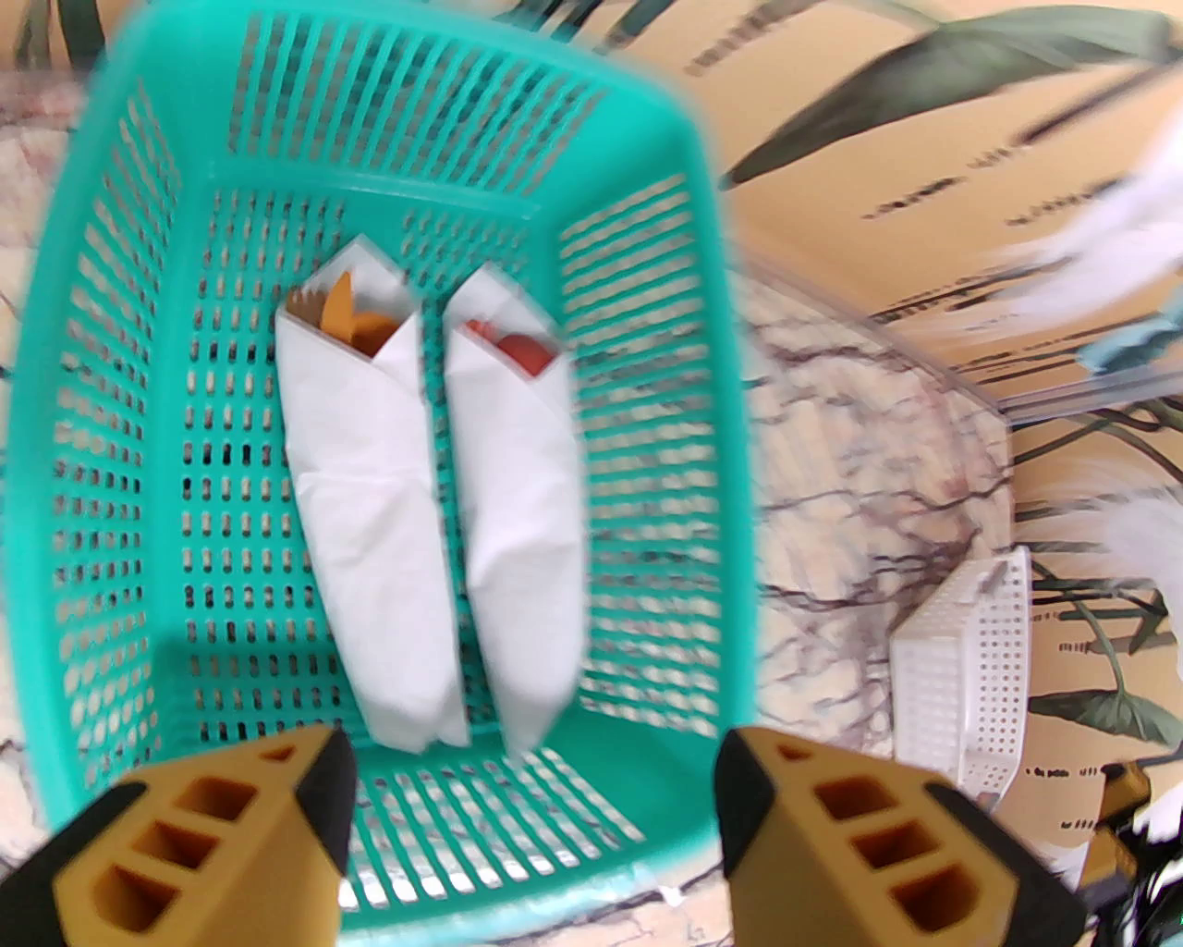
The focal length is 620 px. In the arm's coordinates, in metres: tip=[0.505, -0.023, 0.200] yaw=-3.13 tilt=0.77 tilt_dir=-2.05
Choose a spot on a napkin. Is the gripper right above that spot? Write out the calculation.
Napkin: pixel (371, 516)
Spot straight below the gripper: (340, 638)
Error right in the image ≈ 0.013 m
Error up in the image ≈ 0.050 m
Image right, in the arm's axes = (cos(yaw), sin(yaw)) = (cos(-3.13), sin(-3.13)) = (-1.000, -0.012)
Image up, in the arm's axes = (-sin(yaw), cos(yaw)) = (0.012, -1.000)
Move = error right * image right + error up * image up = 0.013 * (-1.000, -0.012) + 0.050 * (0.012, -1.000) = (-0.012, -0.050) m
New position = tip + move = (0.505, -0.023) + (-0.012, -0.050) = (0.493, -0.073) m
Length of the move = sqrt((-0.012)^2 + (-0.050)^2) = 0.051 m
Lined up (within 0.02 m)? 0.051 >= 0.02, so no
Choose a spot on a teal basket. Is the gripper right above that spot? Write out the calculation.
Teal basket: pixel (110, 461)
Spot straight below the gripper: (340, 638)
Error right in the image ≈ -0.093 m
Error up in the image ≈ 0.060 m
Image right, in the arm's axes = (cos(yaw), sin(yaw)) = (cos(-3.13), sin(-3.13)) = (-1.000, -0.012)
Image up, in the arm's axes = (-sin(yaw), cos(yaw)) = (0.012, -1.000)
Move = error right * image right + error up * image up = -0.093 * (-1.000, -0.012) + 0.060 * (0.012, -1.000) = (0.094, -0.059) m
New position = tip + move = (0.505, -0.023) + (0.094, -0.059) = (0.599, -0.082) m
Length of the move = sqrt(0.094^2 + (-0.059)^2) = 0.111 m
Lined up (within 0.02 m)? 0.111 >= 0.02, so no
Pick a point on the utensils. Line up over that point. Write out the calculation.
Utensils: pixel (346, 313)
Spot straight below the gripper: (340, 638)
Error right in the image ≈ -0.004 m
Error up in the image ≈ 0.134 m
Image right, in the arm's axes = (cos(yaw), sin(yaw)) = (cos(-3.13), sin(-3.13)) = (-1.000, -0.012)
Image up, in the arm's axes = (-sin(yaw), cos(yaw)) = (0.012, -1.000)
Move = error right * image right + error up * image up = -0.004 * (-1.000, -0.012) + 0.134 * (0.012, -1.000) = (0.006, -0.134) m
New position = tip + move = (0.505, -0.023) + (0.006, -0.134) = (0.511, -0.157) m
Length of the move = sqrt(0.006^2 + (-0.134)^2) = 0.134 m
Lined up already (within 0.02 m)? 0.134 >= 0.02, so no
